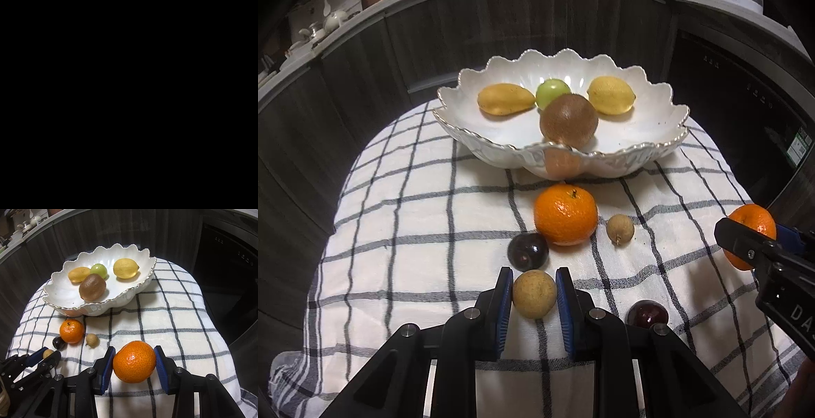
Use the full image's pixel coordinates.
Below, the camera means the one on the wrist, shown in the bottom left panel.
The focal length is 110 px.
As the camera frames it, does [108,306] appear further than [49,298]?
No

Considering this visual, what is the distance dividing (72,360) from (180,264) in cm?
87.5

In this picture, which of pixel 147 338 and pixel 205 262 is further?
pixel 205 262

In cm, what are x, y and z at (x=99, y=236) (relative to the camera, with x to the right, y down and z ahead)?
(-20.5, -51.8, 61.1)

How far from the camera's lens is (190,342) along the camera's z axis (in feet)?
0.56

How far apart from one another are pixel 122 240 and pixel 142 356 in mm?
758

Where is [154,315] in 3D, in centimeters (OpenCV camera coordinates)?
(4.9, 0.4, 21.8)

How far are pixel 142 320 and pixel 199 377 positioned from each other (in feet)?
0.52

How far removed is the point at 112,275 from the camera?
0.31m

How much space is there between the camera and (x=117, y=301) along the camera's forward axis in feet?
0.58

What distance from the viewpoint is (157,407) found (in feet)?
0.37

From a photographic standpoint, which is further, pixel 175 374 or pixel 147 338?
pixel 147 338

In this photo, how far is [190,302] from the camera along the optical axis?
0.23 meters

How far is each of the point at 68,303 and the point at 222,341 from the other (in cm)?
35.8

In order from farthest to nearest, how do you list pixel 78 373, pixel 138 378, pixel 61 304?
pixel 61 304, pixel 78 373, pixel 138 378

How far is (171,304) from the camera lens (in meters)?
0.23

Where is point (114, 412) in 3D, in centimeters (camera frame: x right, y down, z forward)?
(-2.3, 14.1, 11.4)

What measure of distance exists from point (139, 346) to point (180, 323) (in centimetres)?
13.4

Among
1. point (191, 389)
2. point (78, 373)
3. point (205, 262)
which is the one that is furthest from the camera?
point (205, 262)

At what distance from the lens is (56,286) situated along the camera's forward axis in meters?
0.26

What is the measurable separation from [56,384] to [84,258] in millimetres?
379

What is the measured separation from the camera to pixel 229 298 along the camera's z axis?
0.69 m

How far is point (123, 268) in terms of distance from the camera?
0.830ft
